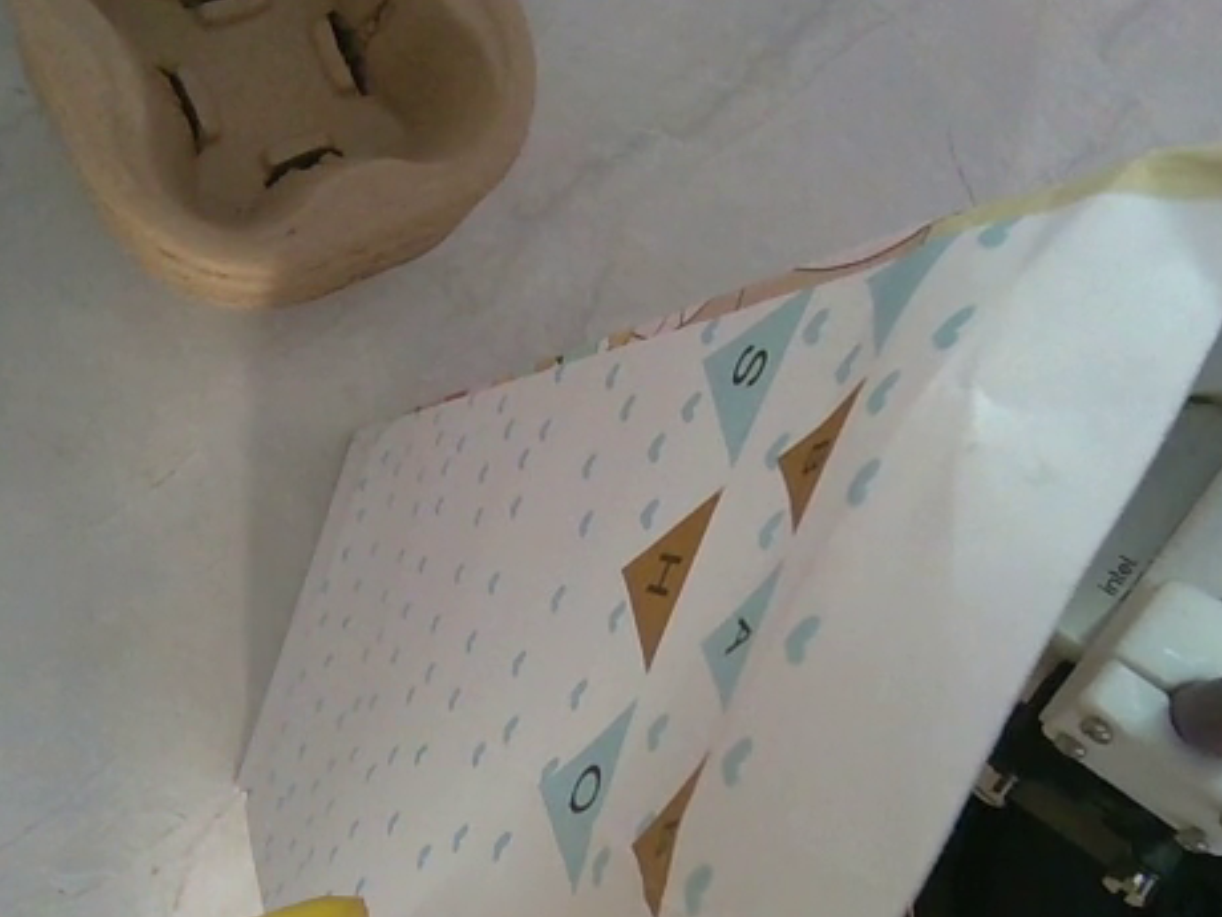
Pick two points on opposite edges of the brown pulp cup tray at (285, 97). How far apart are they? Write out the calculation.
Real size ≈ 10.4 cm
Edge pixels: (49, 111), (529, 111)
Size in pixels = 529 - 49 = 480 px
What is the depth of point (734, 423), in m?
0.10
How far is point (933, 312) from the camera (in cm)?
7.4
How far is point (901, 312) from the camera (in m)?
0.08
